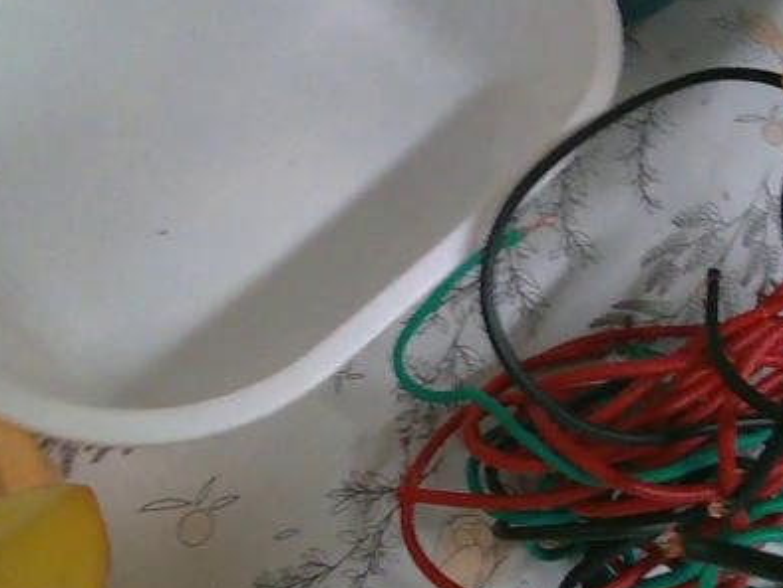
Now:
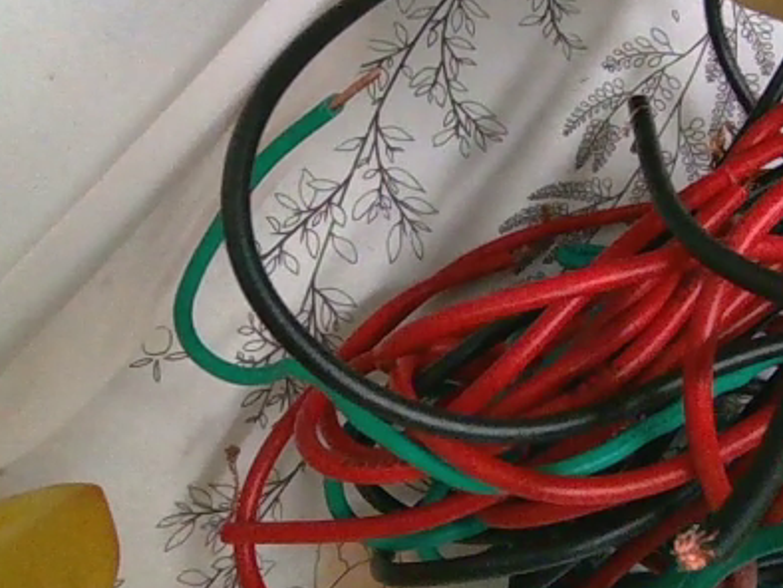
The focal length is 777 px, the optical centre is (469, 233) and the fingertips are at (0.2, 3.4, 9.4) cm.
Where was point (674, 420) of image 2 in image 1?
[710, 458]
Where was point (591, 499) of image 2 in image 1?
[656, 496]
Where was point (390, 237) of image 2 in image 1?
[512, 317]
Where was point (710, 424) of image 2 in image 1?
[733, 456]
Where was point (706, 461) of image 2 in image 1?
[727, 477]
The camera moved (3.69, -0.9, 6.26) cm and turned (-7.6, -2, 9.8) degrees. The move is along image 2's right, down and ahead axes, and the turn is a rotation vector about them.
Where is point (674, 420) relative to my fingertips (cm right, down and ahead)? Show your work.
Same point in image 1: (710, 458)
Lens distortion: small
Corrected for the turn = (710, 458) rotated by (7.6, 2, -9.8) degrees = (759, 307)
Parallax in y = 307 - 420 = -113 px
Pixels from centre = 307 - 233 = 74 px
Depth = (focal length * move down - pixels from centre * move ahead) / parallax = (777 * (-0.9) - 74 * 6.26) / (-113) = (-699.3 - 463.24) / (-113) = -1162.54 / (-113) = 10.3 cm
Right of the camera = (x - centre x) * depth / focal length = (674 - 469) * 10.3 / 777 = 2.7 cm
Down from the camera = (y - centre y) * depth / focal length = (420 - 233) * 10.3 / 777 = 2.5 cm
Offset = (right, down, depth) - fingertips = (2.7, 2.5, 10.3) - (0.2, 3.4, 9.4) = (2.5, -0.9, 0.9) cm
Between the fingers? maybe
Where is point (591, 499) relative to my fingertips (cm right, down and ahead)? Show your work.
Same point in image 1: (656, 496)
Lens distortion: small
Corrected for the turn = (656, 496) rotated by (7.6, 2, -9.8) degrees = (711, 351)
Parallax in y = 351 - 499 = -148 px
Pixels from centre = 351 - 233 = 118 px
Depth = (focal length * move down - pixels from centre * move ahead) / parallax = (777 * (-0.9) - 118 * 6.26) / (-148) = (-699.3 - 738.68) / (-148) = -1437.98 / (-148) = 9.7 cm
Right of the camera = (x - centre x) * depth / focal length = (591 - 469) * 9.7 / 777 = 1.5 cm
Down from the camera = (y - centre y) * depth / focal length = (499 - 233) * 9.7 / 777 = 3.3 cm
Offset = (right, down, depth) - fingertips = (1.5, 3.3, 9.7) - (0.2, 3.4, 9.4) = (1.3, -0.1, 0.3) cm
Between the fingers? yes
